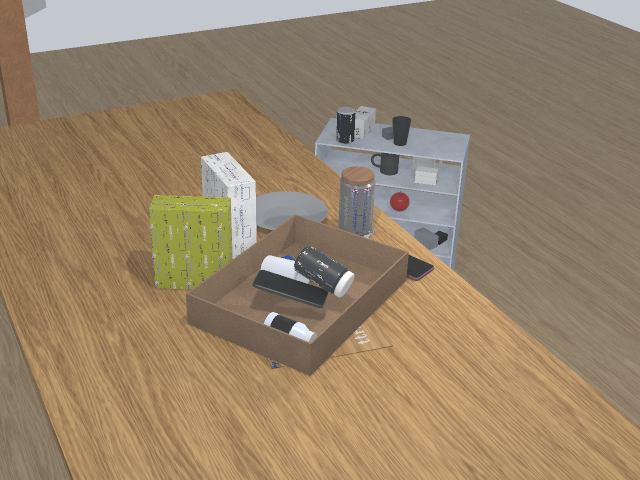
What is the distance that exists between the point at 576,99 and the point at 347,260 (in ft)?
12.680

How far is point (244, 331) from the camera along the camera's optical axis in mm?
1725

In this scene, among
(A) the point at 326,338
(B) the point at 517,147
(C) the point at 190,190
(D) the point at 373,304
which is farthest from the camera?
(B) the point at 517,147

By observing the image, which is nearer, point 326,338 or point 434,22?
point 326,338

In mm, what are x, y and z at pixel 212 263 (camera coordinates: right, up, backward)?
(-230, -50, -1882)

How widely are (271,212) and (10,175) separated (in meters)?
0.739

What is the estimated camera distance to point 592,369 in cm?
317.6

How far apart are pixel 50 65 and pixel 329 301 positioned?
4.459m

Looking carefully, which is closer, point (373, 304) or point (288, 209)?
point (373, 304)

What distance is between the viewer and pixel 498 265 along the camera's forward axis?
148.39 inches

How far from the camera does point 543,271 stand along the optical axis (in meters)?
3.736

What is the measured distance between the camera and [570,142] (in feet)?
16.062

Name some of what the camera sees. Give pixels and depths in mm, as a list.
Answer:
- jar [323,271]: 1809 mm

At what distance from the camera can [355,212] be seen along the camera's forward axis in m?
2.098

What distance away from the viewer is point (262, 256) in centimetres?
198.6

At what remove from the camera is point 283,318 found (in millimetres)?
1751

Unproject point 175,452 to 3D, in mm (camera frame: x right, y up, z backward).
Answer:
(-246, -362, -1498)

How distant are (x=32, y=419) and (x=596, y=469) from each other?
1998mm
